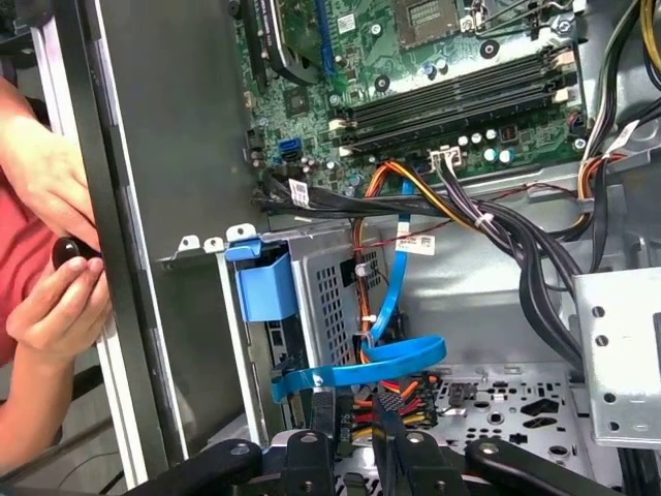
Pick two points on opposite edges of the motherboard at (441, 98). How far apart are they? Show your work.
Real span ≈ 24.9 cm
Opposite edges: (245, 98), (581, 98)
Apparent span = 581 - 245 = 336 px
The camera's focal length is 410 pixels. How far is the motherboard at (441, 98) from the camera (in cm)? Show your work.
Distance from the camera = focal length · real span / apparent span = 410 · 24.9 / 336 = 30.4 cm
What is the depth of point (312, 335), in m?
0.205
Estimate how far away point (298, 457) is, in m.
0.102
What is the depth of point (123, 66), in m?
0.221
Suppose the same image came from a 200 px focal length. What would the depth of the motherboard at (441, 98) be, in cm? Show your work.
Distance from the camera = focal length · real span / apparent span = 200 · 24.9 / 336 = 14.8 cm
